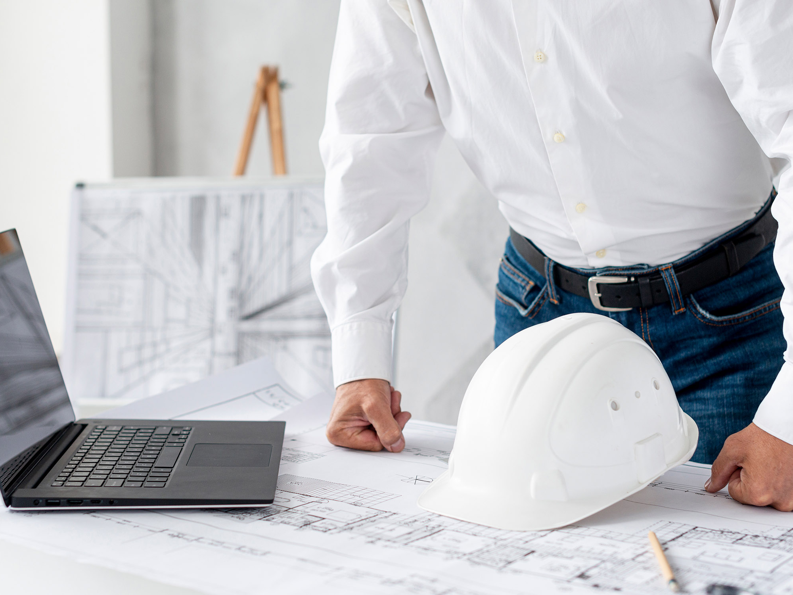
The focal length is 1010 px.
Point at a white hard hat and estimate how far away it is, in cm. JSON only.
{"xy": [561, 427], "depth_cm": 89.6}
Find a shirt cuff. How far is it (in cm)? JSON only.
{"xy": [361, 351], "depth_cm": 118.8}
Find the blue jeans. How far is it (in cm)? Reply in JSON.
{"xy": [682, 335], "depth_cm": 119.6}
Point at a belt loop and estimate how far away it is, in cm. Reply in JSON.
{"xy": [672, 288], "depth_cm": 117.9}
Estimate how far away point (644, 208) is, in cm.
115.9
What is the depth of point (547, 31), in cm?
110.1
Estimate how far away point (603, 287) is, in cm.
120.5
